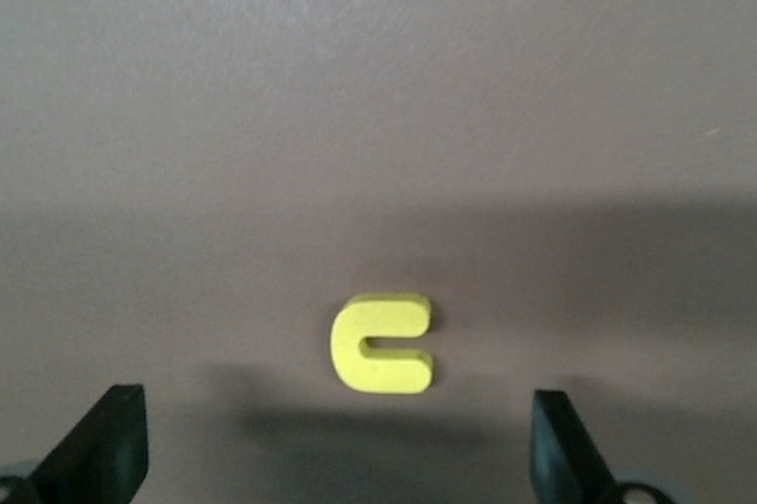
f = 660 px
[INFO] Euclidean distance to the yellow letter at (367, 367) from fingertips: 1.1cm.
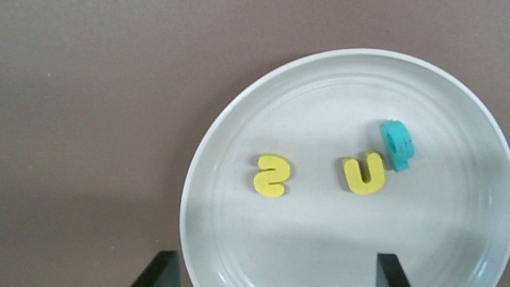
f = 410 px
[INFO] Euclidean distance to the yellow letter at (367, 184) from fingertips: 10.1cm.
